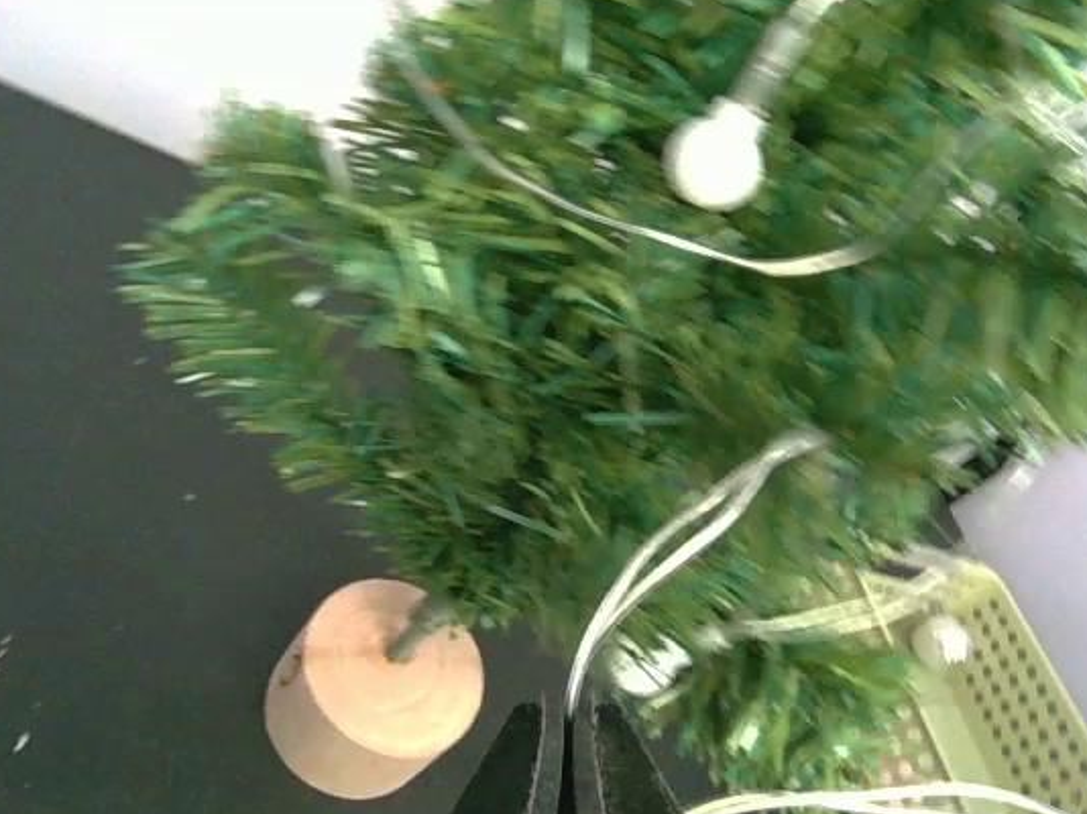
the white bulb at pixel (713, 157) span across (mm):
19
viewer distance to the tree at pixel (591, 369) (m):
0.167
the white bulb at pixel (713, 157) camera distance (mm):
142
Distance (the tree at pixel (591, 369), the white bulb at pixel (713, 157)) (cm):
4.8
